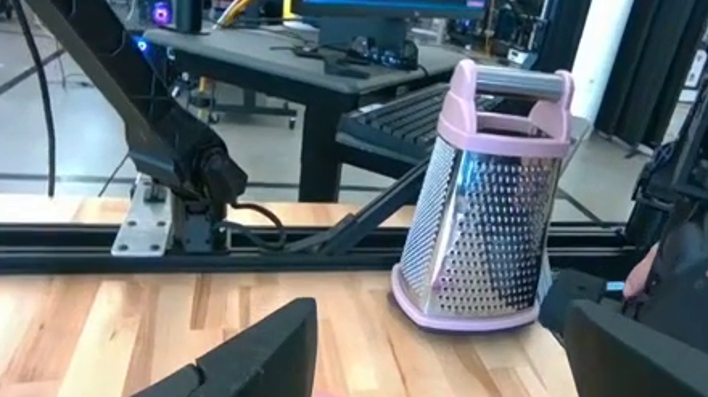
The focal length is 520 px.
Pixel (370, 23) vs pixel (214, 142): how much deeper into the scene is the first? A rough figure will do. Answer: approximately 47 cm
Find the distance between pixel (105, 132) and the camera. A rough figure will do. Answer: approximately 320 cm
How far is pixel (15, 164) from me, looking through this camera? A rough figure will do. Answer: approximately 269 cm
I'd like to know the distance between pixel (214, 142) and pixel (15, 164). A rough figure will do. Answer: approximately 264 cm
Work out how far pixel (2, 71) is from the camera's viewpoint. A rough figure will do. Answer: approximately 397 cm
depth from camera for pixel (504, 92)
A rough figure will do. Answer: approximately 46 cm
